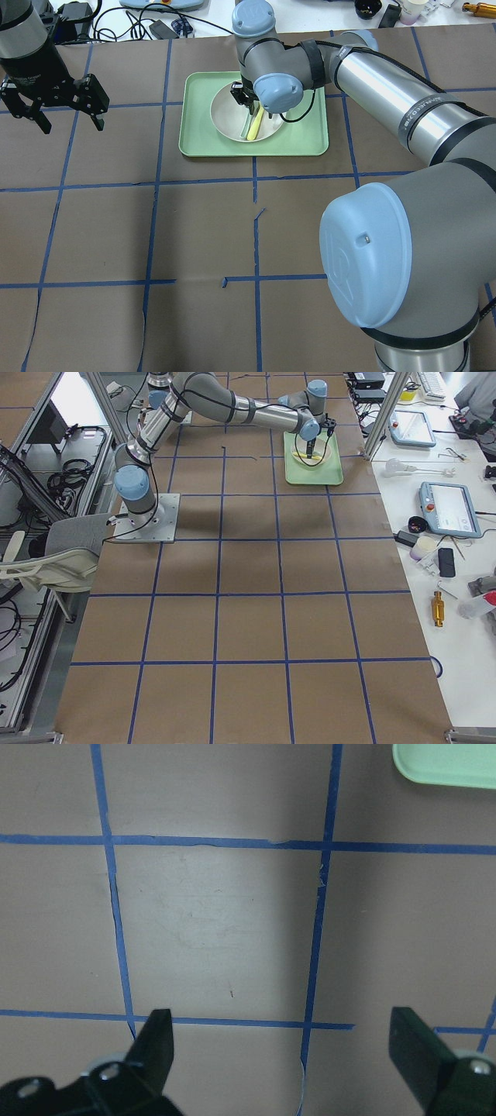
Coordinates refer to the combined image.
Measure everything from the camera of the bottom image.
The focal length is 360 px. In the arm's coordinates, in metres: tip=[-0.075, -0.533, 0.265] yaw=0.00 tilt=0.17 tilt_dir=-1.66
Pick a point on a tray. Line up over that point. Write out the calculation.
Tray: at (446, 764)
Spot straight below the gripper: (272, 877)
Error right in the picture ≈ 0.172 m
Error up in the picture ≈ 0.113 m
Picture right, in the arm's axes = (cos(yaw), sin(yaw)) = (cos(0.00), sin(0.00)) = (1.000, 0.000)
Picture up, in the arm's axes = (-sin(yaw), cos(yaw)) = (0.000, 1.000)
Move = error right × picture right + error up × picture up = 0.172 × (1.000, 0.000) + 0.113 × (0.000, 1.000) = (0.172, 0.113) m
New position = tip + move = (-0.075, -0.533) + (0.172, 0.113) = (0.097, -0.420) m
Distance to move = √(0.172² + 0.113²) = 0.206 m
Already lined up (within 0.02 m)? 0.206 ≥ 0.02, so no
